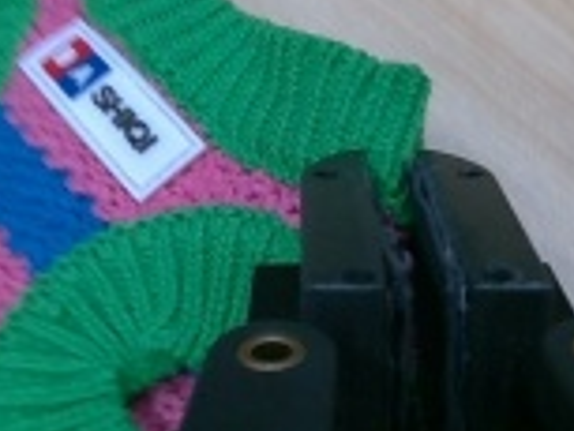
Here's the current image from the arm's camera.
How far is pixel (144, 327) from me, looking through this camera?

4.0 inches

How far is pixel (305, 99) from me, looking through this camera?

5.0 inches

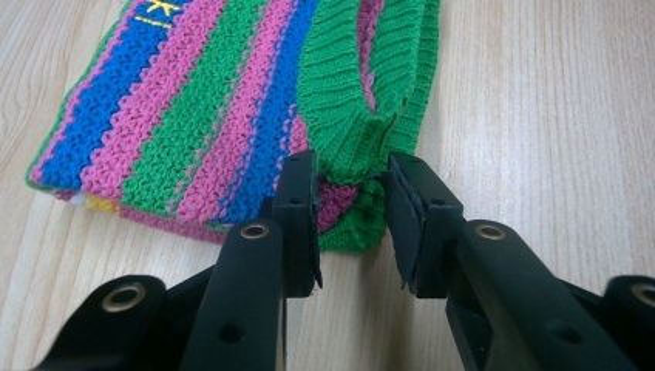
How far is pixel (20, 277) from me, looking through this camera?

5.0 inches

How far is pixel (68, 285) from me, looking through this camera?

4.8 inches

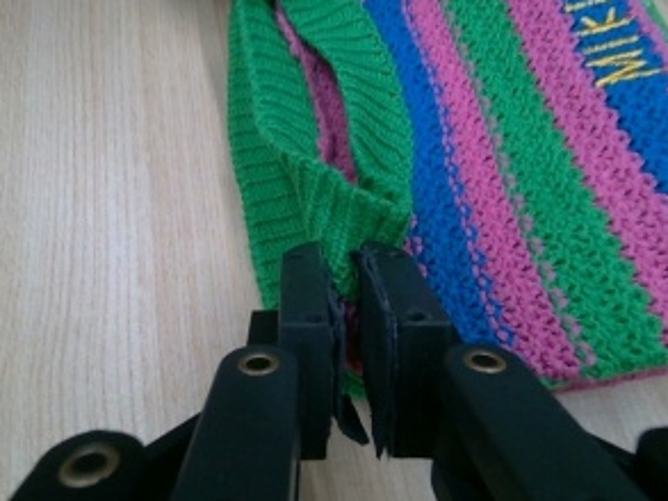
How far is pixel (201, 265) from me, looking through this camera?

5.1 inches

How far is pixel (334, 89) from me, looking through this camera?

5.3 inches

